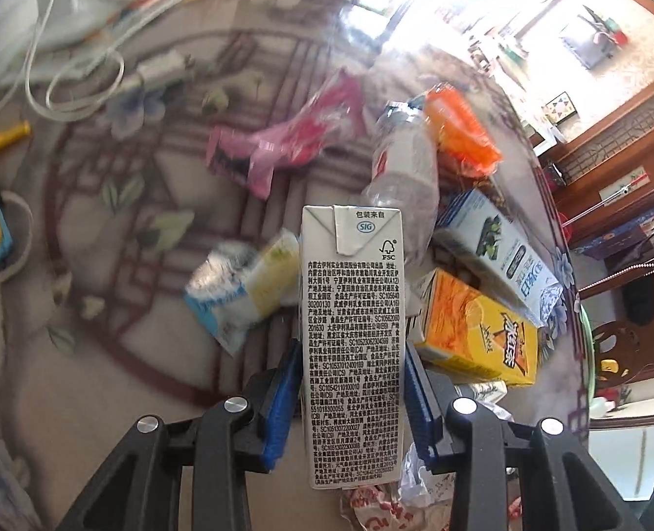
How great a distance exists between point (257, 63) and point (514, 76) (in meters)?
3.122

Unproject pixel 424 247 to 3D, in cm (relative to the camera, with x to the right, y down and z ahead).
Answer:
(6.9, -1.3, 20.7)

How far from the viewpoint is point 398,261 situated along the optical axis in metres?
0.107

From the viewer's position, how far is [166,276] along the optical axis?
0.565 feet

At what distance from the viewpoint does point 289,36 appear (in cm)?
31.6

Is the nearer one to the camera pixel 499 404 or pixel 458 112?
pixel 499 404

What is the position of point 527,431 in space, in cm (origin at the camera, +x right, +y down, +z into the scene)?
(5.8, 4.9, 6.3)

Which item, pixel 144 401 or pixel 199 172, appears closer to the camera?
pixel 144 401

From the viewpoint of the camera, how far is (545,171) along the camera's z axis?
187.8 cm

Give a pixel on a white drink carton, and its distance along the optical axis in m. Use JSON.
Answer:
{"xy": [350, 289], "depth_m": 0.104}

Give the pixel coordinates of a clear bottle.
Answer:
(403, 166)

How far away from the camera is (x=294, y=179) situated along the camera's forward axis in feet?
0.760

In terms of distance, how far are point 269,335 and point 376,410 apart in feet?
0.329

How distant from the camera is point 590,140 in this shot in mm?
1605

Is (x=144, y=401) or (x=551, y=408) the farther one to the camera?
(x=551, y=408)

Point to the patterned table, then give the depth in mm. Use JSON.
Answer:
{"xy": [122, 327], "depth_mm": 151}

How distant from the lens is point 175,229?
18.4 cm

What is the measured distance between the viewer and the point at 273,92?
0.262 metres

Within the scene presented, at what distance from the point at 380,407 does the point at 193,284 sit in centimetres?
11.1

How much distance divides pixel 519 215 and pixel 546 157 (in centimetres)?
253.0
